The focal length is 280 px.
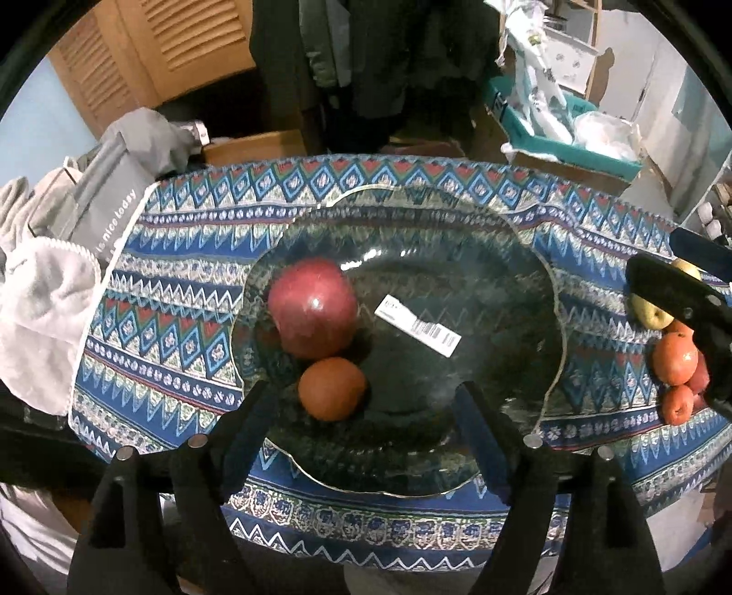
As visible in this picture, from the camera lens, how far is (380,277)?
254mm

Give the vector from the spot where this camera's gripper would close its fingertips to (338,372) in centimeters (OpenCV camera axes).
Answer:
(-1.7, 0.8, 5.5)

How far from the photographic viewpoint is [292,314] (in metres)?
0.183

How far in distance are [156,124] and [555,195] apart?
2.625 ft

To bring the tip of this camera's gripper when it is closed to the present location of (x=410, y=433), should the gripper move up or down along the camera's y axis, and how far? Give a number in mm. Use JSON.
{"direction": "down", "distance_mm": 57}

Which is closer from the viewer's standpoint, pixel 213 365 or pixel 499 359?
pixel 499 359

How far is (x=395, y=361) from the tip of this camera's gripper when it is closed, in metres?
0.095

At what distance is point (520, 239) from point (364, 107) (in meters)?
0.399

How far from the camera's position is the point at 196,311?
0.858 ft

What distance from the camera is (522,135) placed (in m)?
0.365

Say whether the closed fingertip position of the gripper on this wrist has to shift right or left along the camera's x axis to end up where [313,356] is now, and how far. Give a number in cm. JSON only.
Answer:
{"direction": "left", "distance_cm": 3.5}

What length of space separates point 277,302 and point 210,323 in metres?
0.122

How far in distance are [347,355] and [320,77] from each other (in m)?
0.513

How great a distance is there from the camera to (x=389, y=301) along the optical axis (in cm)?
24.4

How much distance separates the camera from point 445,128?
63.2 centimetres

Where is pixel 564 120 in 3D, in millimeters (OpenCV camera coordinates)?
(412, -386, 365)

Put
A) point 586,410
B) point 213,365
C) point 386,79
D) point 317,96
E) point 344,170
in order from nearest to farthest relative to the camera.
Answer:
point 586,410 → point 213,365 → point 344,170 → point 386,79 → point 317,96

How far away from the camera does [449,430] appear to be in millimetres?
187

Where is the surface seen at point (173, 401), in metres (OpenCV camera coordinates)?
(-0.188, 0.091, 0.219)

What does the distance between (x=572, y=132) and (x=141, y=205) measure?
2.671 feet

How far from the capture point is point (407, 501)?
0.543 feet

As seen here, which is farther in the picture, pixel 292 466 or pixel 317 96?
pixel 317 96

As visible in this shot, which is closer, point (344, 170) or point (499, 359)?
point (499, 359)

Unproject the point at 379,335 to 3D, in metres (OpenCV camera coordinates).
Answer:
(0.013, 0.022, 0.233)

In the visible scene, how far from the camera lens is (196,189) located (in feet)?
1.047

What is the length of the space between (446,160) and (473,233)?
12.3cm

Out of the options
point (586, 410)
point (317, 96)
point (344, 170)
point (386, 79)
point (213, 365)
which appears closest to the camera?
point (586, 410)
